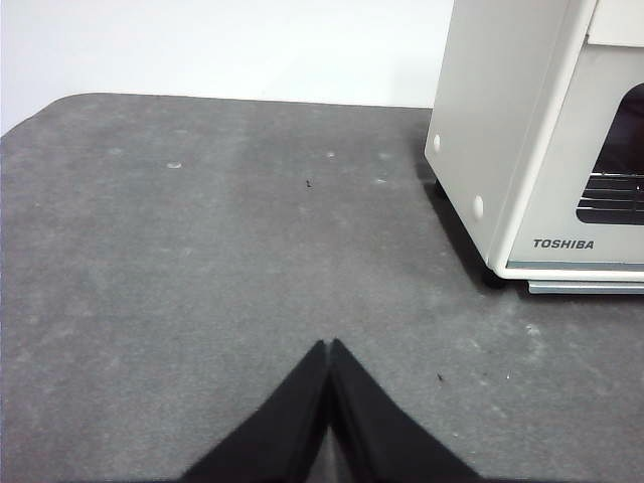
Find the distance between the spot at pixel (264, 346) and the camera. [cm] approximately 28.3 cm
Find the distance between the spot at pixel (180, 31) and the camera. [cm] approximately 64.9 cm
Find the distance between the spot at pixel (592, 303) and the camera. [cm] approximately 34.0 cm
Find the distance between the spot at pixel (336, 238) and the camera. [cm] approximately 39.1 cm
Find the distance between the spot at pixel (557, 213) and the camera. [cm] approximately 29.0 cm
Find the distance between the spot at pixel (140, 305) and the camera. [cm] approximately 30.8 cm
